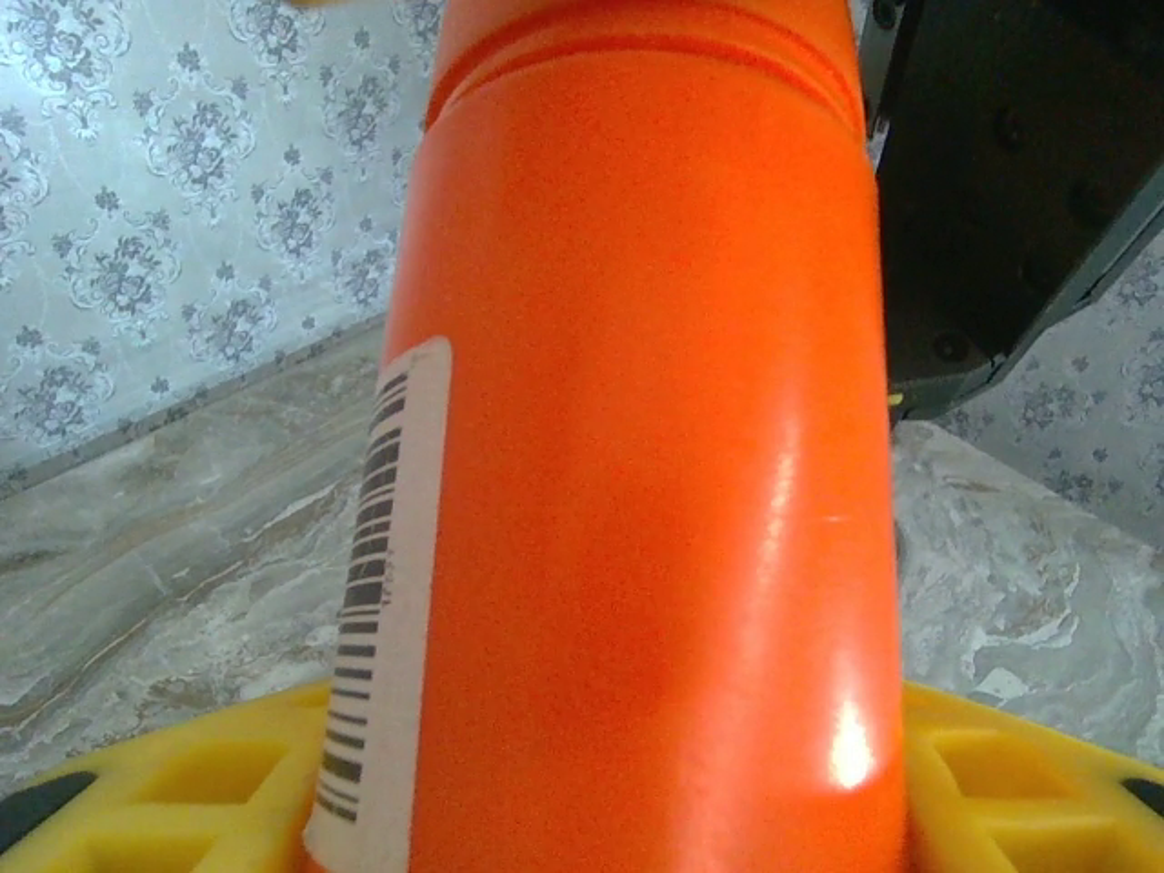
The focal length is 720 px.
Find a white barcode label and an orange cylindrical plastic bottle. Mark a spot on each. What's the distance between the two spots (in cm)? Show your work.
White barcode label: at (361, 817), depth ~ 5.3 cm
Orange cylindrical plastic bottle: at (641, 237), depth ~ 5.6 cm
Gap in the image plane ~ 4.9 cm
Depth gap = 5.6 - 5.3 = 0.3 cm
Total distance = sqrt(gap in the image plane**2 + depth gap**2) = sqrt(4.9**2 + 0.3**2) = 4.9 cm
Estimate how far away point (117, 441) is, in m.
0.454
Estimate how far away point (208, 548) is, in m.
0.403
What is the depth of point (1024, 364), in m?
0.623
